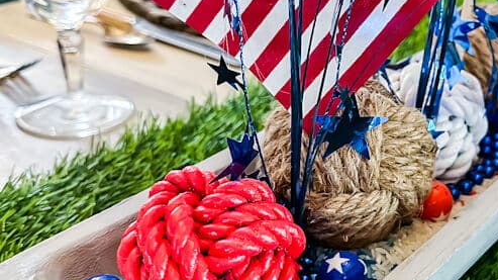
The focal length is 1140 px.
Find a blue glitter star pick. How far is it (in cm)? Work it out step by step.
Location: (350, 128)
Endpoints: (326, 158), (358, 106)
Apparent span = sqrt((358 - 326)^2 + (158 - 106)^2) = 61 px
Real span ≈ 2.7 cm
Distance = focal length * real span / apparent span = 1140 * 2.7 / 61 = 50.5 cm
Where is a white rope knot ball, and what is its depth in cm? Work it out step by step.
Location: (450, 118)
Endpoints: (417, 58), (471, 166)
Apparent span = sqrt((471 - 417)^2 + (166 - 58)^2) = 121 px
Real span ≈ 6.6 cm
Distance = focal length * real span / apparent span = 1140 * 6.6 / 121 = 62.2 cm
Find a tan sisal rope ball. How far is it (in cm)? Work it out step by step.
Location: (357, 179)
Endpoints: (283, 199), (433, 146)
Apparent span = sqrt((433 - 283)^2 + (199 - 146)^2) = 159 px
Real span ≈ 7.8 cm
Distance = focal length * real span / apparent span = 1140 * 7.8 / 159 = 55.9 cm
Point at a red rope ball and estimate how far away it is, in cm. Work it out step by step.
Location: (210, 260)
Endpoints: (121, 270), (303, 249)
Apparent span = sqrt((303 - 121)^2 + (270 - 249)^2) = 183 px
Real span ≈ 7.8 cm
Distance = focal length * real span / apparent span = 1140 * 7.8 / 183 = 48.6 cm
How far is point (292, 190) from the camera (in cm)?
54.5
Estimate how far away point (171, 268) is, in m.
0.477
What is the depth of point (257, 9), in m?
0.555
